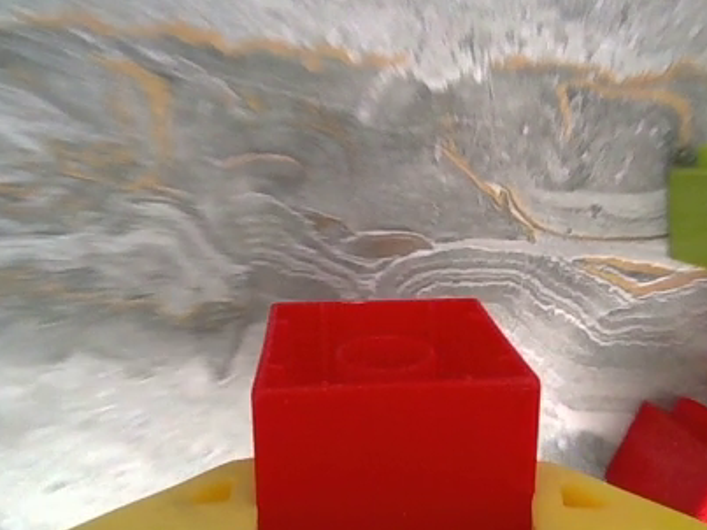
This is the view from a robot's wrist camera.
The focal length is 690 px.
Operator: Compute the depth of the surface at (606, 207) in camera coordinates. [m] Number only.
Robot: 0.138
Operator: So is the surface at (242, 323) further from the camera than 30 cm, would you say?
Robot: No.
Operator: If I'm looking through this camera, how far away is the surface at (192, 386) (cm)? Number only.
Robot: 14.0
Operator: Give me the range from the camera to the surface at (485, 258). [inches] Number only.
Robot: 5.5
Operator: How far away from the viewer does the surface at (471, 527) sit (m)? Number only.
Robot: 0.074
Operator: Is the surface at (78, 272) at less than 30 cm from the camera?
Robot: Yes.
